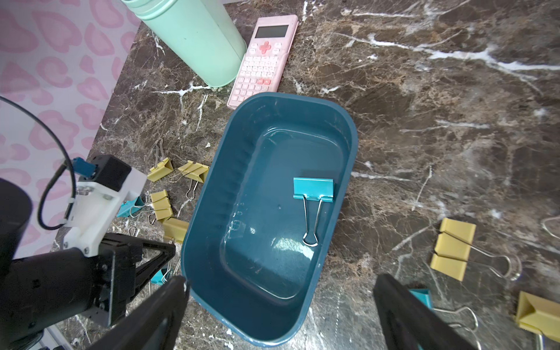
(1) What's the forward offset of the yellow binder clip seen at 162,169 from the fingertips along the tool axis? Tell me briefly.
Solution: 0.265 m.
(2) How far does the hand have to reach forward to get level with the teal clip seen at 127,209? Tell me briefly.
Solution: Something like 0.239 m.
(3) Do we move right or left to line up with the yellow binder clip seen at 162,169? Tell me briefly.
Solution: The yellow binder clip seen at 162,169? left.
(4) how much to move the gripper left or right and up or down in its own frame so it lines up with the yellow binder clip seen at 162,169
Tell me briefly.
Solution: Go 0.215 m to the left and 0.065 m down.
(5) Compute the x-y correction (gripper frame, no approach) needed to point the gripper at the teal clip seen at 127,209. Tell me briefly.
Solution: Shift 0.285 m to the left and 0.130 m down.
